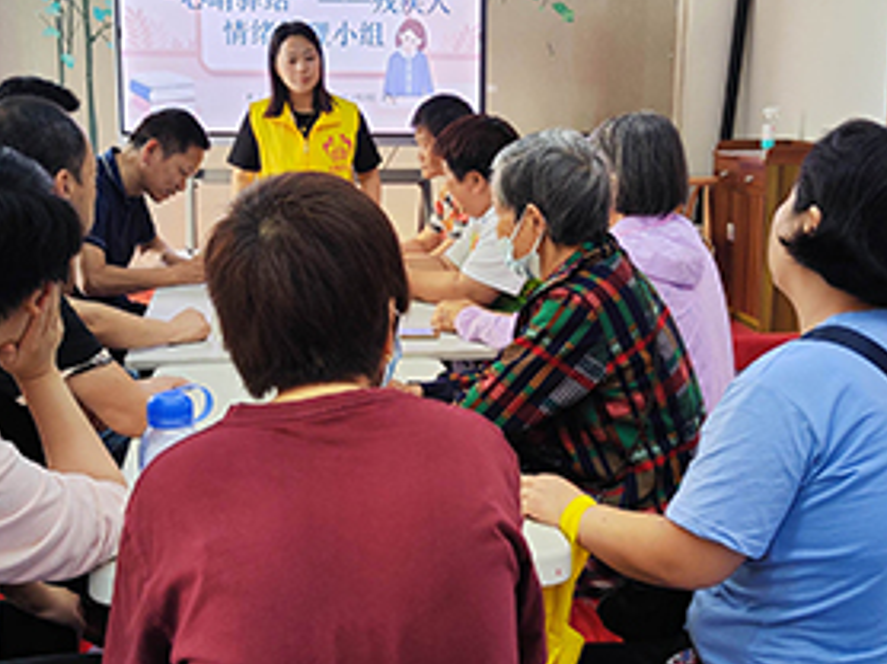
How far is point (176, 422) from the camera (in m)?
1.857
